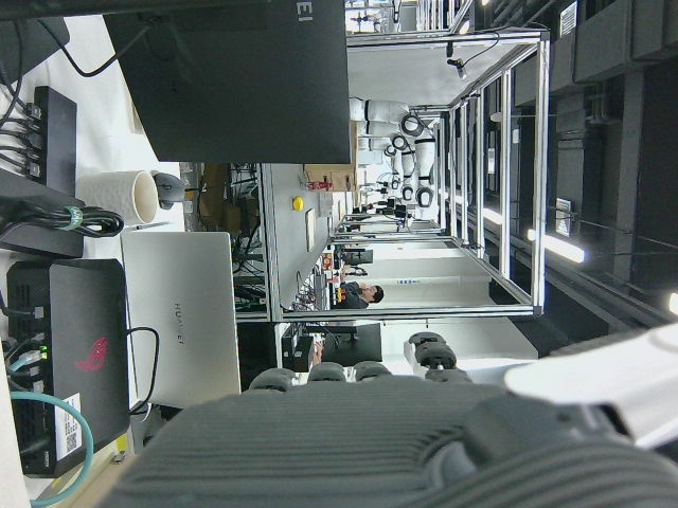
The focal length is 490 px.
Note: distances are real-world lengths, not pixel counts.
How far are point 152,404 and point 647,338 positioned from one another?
3.037 feet

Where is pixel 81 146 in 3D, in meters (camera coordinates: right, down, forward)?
(-0.378, -0.162, 0.714)

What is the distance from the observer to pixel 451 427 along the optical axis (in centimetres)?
7.9

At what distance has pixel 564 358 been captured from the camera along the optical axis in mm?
94

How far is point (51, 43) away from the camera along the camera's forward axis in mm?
641

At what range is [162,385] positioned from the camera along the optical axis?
884mm

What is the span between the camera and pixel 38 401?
58.2cm

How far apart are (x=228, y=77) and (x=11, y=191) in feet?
1.025

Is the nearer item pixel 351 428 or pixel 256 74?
pixel 351 428

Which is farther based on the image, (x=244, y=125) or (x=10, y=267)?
(x=244, y=125)

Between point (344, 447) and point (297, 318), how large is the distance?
1722 mm

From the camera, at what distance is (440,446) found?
0.076m

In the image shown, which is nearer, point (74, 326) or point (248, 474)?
point (248, 474)

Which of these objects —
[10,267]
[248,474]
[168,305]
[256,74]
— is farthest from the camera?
[168,305]

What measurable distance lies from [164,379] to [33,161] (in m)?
0.430

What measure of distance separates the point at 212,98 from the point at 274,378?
2.201 feet

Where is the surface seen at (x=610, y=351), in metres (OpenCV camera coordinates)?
(0.052, 0.018, 0.094)

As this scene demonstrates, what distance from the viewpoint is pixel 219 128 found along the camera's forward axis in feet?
2.535

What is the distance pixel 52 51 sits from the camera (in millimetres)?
644

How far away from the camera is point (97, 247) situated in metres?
0.757

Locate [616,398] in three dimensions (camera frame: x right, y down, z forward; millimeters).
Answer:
(45, 23, 80)

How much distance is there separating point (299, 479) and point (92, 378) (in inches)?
28.16

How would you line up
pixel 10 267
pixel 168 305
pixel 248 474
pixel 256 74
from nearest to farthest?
pixel 248 474 < pixel 10 267 < pixel 256 74 < pixel 168 305
